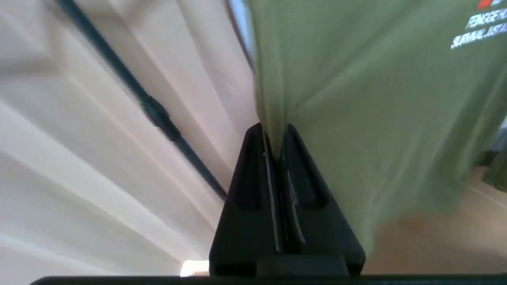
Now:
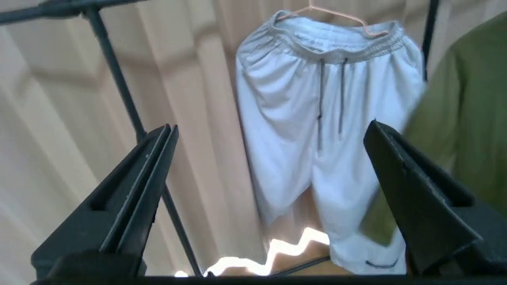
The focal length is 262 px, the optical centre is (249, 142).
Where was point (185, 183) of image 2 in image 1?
[201, 148]
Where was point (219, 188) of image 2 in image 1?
[238, 140]
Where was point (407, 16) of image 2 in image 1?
out of view
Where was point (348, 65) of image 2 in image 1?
out of view
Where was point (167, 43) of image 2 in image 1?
out of view
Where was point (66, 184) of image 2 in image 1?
[74, 196]
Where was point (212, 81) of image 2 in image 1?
[199, 13]
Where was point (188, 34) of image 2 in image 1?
out of view
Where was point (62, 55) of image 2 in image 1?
out of view
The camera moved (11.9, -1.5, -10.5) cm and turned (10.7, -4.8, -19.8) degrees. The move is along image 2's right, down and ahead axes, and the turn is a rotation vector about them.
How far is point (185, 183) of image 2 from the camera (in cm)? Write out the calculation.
In image 1: (201, 148)
Lens distortion: small
With the camera's turn undone = (201, 148) rotated by (-10.7, 4.8, 19.8) degrees = (215, 183)
Shift in x = 215 - 185 = 30 px
Pixels from centre = 215 - 249 = -34 px
Depth = (focal length × move right - pixels from centre × move ahead) / shift = (262 × 11.9 - (-34) × (-10.5)) / 30 = (3117.8 - 357) / 30 = 2760.8 / 30 = 92.0 cm
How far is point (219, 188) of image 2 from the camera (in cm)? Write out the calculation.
In image 1: (238, 140)
Lens distortion: small
With the camera's turn undone = (238, 140) rotated by (-10.7, 4.8, 19.8) degrees = (252, 189)
Shift in x = 252 - 219 = 33 px
Pixels from centre = 252 - 249 = 3 px
Depth = (focal length × move right - pixels from centre × move ahead) / shift = (262 × 11.9 - 3 × (-10.5)) / 33 = (3117.8 - (-31.5)) / 33 = 3149.3 / 33 = 95.4 cm
